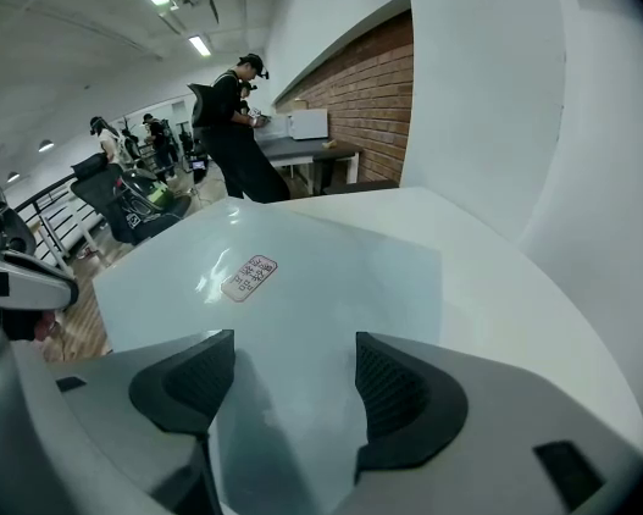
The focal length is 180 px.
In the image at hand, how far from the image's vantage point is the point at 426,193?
0.449 m

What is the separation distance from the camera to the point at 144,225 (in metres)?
0.853

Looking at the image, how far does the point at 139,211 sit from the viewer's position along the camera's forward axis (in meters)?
0.806

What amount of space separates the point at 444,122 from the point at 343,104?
1050 mm

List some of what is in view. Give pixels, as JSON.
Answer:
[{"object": "sheet", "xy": [310, 282]}]

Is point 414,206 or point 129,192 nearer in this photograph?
point 414,206

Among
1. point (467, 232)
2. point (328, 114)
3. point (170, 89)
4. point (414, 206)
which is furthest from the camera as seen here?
point (170, 89)

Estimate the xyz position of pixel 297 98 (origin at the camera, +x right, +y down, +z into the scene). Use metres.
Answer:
(-0.273, -2.140, 1.944)

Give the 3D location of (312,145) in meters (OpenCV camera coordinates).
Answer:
(-0.044, -0.757, 1.116)

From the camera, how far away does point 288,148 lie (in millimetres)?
1067

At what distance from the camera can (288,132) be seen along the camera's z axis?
5.149ft

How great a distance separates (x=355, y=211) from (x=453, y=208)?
0.256 meters

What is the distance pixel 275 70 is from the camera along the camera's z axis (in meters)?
2.055

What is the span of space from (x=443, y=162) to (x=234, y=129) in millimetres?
815

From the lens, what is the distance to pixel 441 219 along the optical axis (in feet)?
1.134

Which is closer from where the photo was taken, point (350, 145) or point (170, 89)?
point (350, 145)

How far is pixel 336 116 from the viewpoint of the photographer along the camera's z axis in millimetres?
1211

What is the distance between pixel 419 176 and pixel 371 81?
0.736 metres
